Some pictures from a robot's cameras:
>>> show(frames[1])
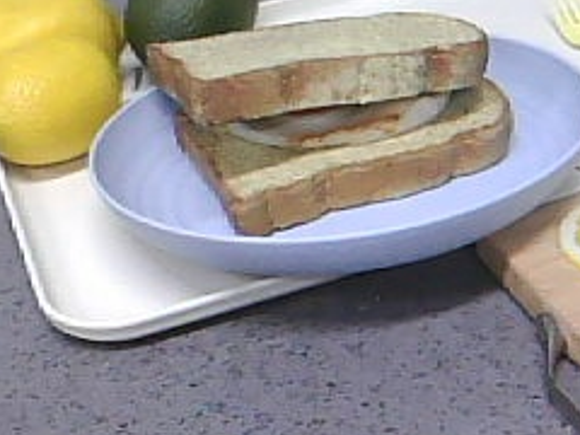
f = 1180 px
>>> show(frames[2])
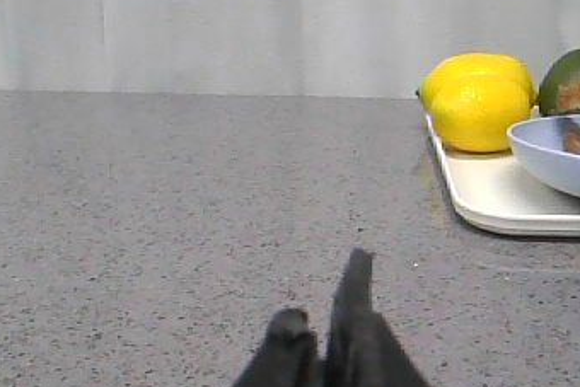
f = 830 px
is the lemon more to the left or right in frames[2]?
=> Right
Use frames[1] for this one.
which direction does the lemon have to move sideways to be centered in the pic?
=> Right
